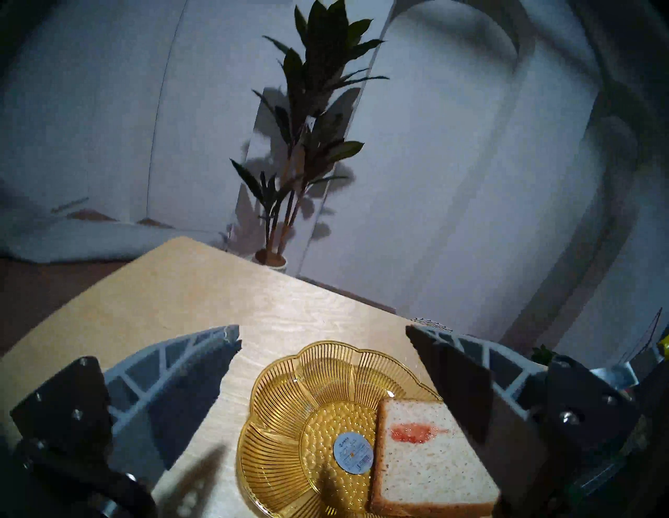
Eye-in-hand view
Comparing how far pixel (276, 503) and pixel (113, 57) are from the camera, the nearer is pixel (276, 503).
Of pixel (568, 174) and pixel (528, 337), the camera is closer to pixel (568, 174).
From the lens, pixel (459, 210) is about 1.5 meters away.
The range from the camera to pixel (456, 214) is 1.5 meters.
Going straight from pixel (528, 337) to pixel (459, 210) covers 1.4 meters.
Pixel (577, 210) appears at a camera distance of 1.5 meters.
